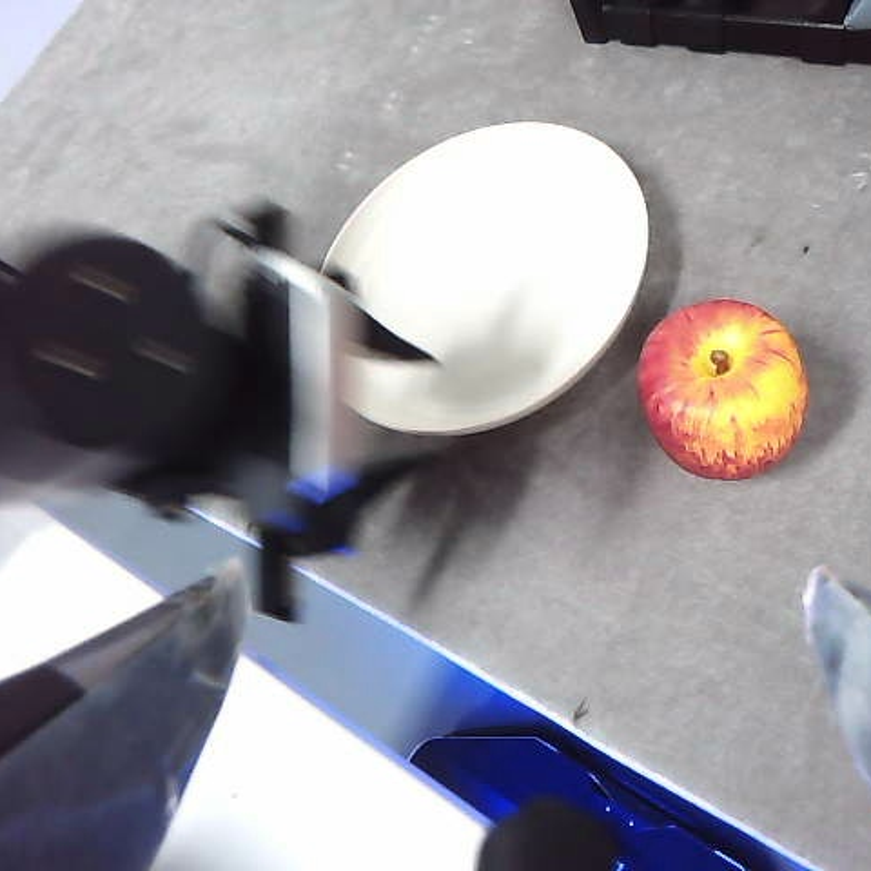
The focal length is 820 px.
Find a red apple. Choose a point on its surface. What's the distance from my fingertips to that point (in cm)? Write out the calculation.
Where the fingertips would meet: pixel (532, 590), depth ≈ 13.4 cm
Red apple: pixel (723, 385), depth ≈ 32.3 cm
Forward = object depth − fingertip depth = 32.3 − 13.4 = 18.9 cm
Right of the fingertips ≈ 7.5 cm
Down from the fingertips ≈ -4.5 cm
Distance = √(forward² + right² + down²) = √(18.9² + 7.5² + (-4.5)²) = 20.8 cm
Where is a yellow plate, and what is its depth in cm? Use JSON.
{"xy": [503, 238], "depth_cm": 48.4}
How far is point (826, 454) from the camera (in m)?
0.363
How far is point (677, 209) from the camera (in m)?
0.449
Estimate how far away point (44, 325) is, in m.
0.216
